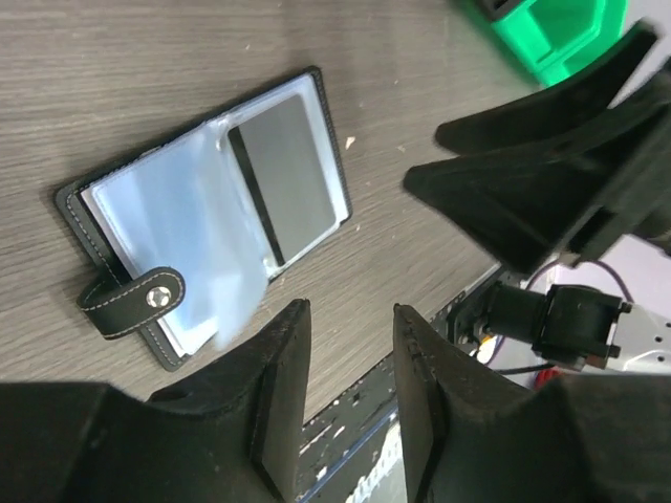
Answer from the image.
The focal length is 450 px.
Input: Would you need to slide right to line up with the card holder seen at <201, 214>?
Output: no
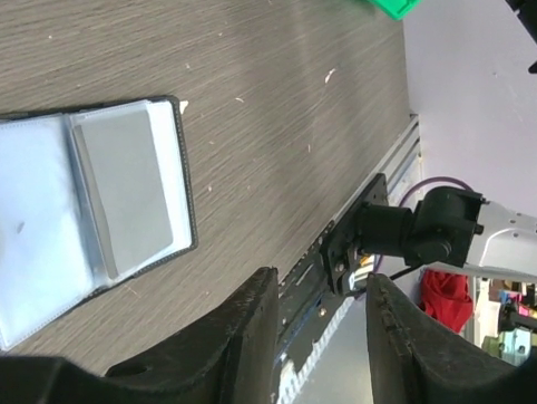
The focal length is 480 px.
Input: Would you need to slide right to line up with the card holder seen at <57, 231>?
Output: no
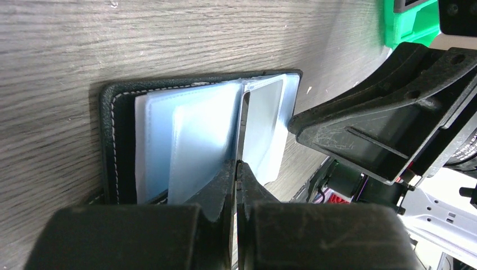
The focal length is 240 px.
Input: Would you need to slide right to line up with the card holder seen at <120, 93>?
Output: no
